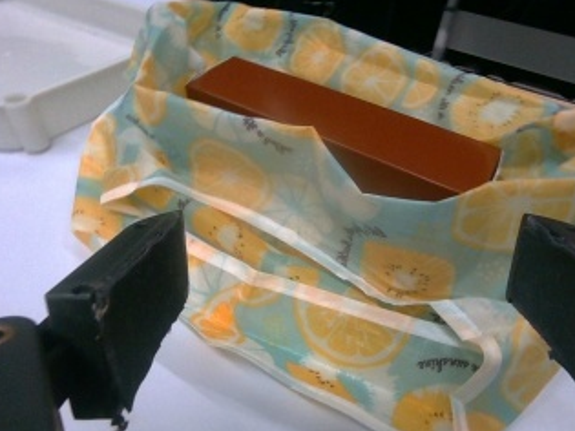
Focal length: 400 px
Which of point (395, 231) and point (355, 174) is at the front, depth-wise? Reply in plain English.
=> Point (395, 231).
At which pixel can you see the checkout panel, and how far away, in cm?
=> I can't spot any checkout panel.
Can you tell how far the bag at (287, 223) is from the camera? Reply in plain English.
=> Somewhere near 20.1 cm.
